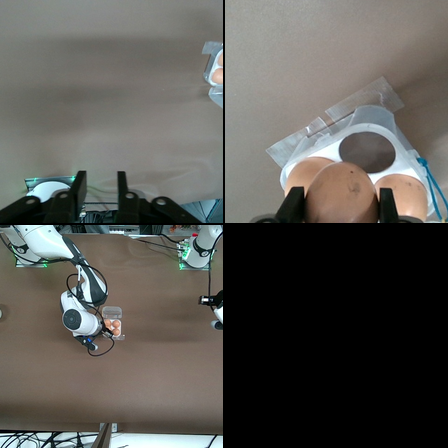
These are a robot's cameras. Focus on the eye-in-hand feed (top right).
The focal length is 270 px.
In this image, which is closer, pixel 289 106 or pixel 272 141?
pixel 289 106

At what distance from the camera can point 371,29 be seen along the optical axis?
0.18 metres

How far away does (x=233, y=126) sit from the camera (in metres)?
0.25

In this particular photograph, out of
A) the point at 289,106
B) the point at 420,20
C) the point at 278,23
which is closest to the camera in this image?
the point at 420,20

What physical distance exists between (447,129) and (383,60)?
77 mm

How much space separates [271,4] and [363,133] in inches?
4.44

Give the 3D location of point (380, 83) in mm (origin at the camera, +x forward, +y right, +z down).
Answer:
(204, 33, -22)

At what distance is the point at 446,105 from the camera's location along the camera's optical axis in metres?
0.20

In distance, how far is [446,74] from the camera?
19.0 cm

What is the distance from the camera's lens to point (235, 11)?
0.20 meters

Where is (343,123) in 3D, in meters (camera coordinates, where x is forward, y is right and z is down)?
(0.226, 0.006, 0.010)

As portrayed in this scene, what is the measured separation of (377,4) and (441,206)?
0.19 metres

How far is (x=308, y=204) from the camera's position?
14.5 centimetres

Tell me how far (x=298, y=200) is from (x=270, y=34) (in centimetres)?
12.0

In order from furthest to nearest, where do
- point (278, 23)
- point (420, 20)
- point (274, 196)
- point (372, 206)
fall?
point (274, 196) > point (278, 23) > point (420, 20) > point (372, 206)

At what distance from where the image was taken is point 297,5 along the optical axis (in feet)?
0.61

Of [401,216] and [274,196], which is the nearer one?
[401,216]

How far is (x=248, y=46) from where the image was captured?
21.0cm

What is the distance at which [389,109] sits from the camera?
0.21 m

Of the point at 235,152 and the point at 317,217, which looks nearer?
the point at 317,217

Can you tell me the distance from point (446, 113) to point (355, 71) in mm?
77

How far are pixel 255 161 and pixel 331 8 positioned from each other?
0.16 m

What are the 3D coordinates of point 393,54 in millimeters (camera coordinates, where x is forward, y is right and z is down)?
(191, 41, -41)
